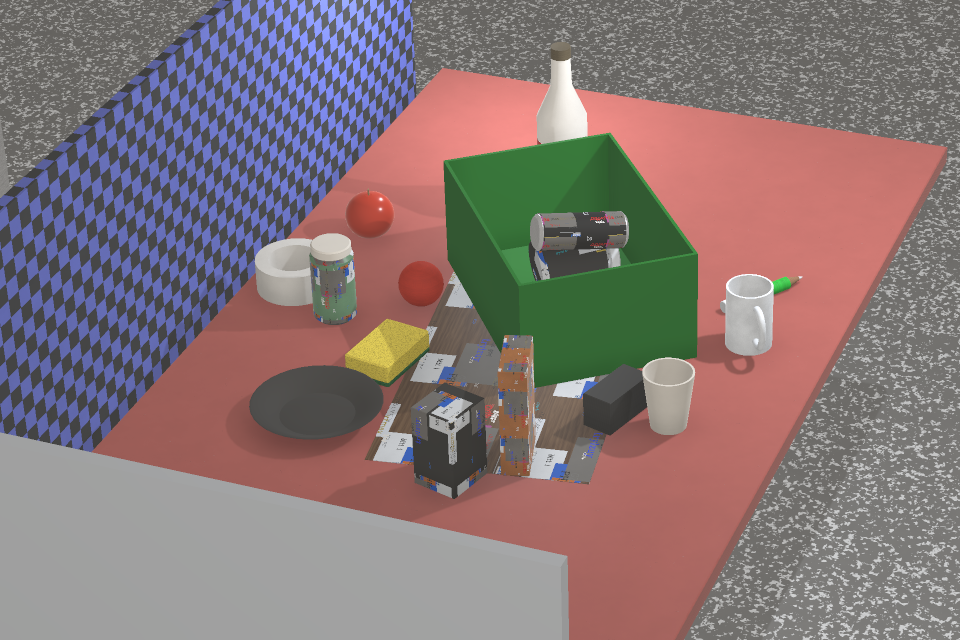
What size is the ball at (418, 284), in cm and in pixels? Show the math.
Actual span ≈ 6.5 cm
Endpoints: (404, 299), (436, 267)
Span in pixels = sqrt((436 - 404)^2 + (299 - 267)^2) = 45 px
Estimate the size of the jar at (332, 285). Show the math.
Actual span ≈ 13.3 cm
Endpoints: (329, 233), (335, 324)
Span in pixels = sqrt((335 - 329)^2 + (324 - 233)^2) = 91 px
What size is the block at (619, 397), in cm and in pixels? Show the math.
Actual span ≈ 10.0 cm
Endpoints: (584, 424), (642, 380)
Span in pixels = sqrt((642 - 584)^2 + (424 - 380)^2) = 73 px
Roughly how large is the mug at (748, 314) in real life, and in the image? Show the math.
Actual span ≈ 11.6 cm
Endpoints: (748, 355), (750, 274)
Span in pixels = sqrt((750 - 748)^2 + (355 - 274)^2) = 81 px
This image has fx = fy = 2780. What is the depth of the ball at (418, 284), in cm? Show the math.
Depth = focal length * actual span / span in pixels = 2780 * 6.5 / 45 = 401.6 cm
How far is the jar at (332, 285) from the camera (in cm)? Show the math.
Depth = focal length * actual span / span in pixels = 2780 * 13.3 / 91 = 406.3 cm
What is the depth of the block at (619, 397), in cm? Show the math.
Depth = focal length * actual span / span in pixels = 2780 * 10.0 / 73 = 380.8 cm
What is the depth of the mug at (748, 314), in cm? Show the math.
Depth = focal length * actual span / span in pixels = 2780 * 11.6 / 81 = 398.1 cm
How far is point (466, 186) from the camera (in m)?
4.136
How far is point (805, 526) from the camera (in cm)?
484.8
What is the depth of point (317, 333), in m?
4.032
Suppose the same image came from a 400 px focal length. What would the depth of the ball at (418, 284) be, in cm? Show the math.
Depth = focal length * actual span / span in pixels = 400 * 6.5 / 45 = 57.8 cm
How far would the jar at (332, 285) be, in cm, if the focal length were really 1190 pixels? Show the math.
Depth = focal length * actual span / span in pixels = 1190 * 13.3 / 91 = 173.9 cm
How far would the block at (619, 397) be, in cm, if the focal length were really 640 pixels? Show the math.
Depth = focal length * actual span / span in pixels = 640 * 10.0 / 73 = 87.7 cm
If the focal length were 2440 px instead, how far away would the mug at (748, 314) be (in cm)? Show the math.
Depth = focal length * actual span / span in pixels = 2440 * 11.6 / 81 = 349.4 cm
